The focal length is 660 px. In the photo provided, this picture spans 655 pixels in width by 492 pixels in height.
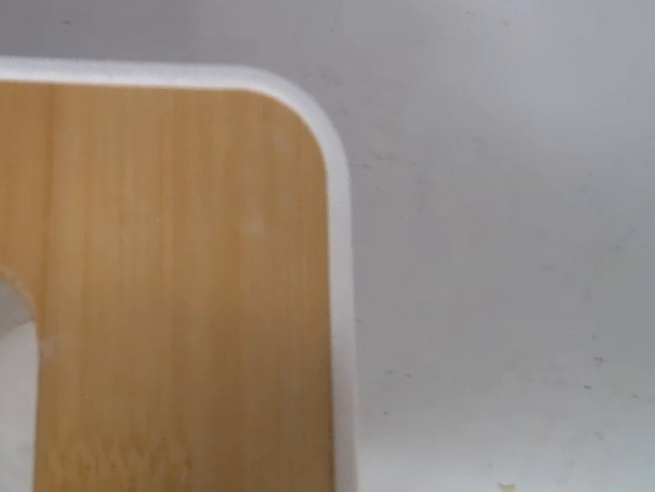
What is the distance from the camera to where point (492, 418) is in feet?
0.64

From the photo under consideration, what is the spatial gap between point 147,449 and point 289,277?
3.1cm

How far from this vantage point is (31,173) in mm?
94

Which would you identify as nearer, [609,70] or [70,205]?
[70,205]

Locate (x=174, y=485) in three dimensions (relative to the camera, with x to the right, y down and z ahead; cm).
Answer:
(-2.0, 3.0, 8.4)

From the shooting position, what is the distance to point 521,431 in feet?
0.65

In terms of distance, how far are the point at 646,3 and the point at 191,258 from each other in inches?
7.26

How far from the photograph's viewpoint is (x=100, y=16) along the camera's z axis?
0.18 m

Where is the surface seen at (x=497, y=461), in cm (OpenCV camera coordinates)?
(4.6, 5.7, 19.3)

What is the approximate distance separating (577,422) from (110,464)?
155 millimetres

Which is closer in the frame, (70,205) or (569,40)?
(70,205)

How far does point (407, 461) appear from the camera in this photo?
18.6 centimetres

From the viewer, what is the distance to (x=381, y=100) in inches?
8.00

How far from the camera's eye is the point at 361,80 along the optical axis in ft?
0.67

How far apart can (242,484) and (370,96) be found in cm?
13.6

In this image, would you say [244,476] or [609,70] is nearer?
[244,476]

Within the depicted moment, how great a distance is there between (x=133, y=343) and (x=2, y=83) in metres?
0.04

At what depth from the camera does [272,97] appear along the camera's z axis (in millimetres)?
107

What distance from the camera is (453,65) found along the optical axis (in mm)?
211

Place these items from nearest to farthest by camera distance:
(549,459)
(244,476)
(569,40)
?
(244,476)
(549,459)
(569,40)

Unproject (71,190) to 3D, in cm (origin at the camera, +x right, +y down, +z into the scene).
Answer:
(-3.8, -0.8, 9.4)

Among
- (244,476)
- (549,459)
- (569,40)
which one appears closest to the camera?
(244,476)

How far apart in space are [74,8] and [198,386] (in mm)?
133
